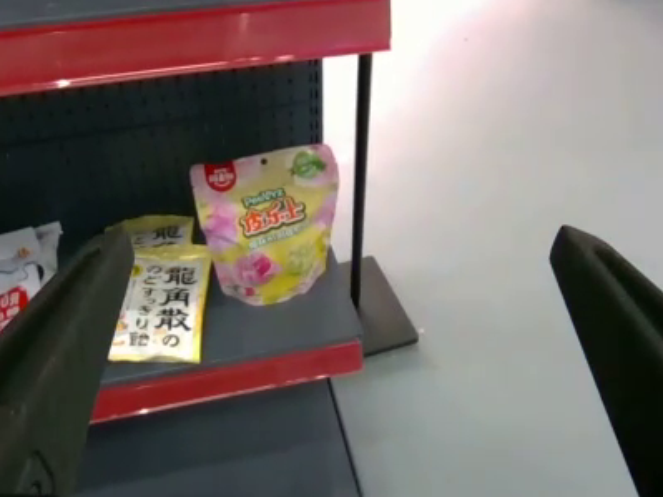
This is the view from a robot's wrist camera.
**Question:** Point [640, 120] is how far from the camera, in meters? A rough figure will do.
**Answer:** Point [640, 120] sits about 2.09 m away.

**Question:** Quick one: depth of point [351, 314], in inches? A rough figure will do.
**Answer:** It's 28 in away.

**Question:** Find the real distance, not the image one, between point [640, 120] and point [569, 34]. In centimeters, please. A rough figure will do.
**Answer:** About 70 cm, straight-line.

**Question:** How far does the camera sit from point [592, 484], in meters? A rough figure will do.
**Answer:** Roughly 1.10 m.

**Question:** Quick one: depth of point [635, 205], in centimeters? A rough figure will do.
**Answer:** That's 179 cm.

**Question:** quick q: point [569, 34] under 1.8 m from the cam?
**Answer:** no

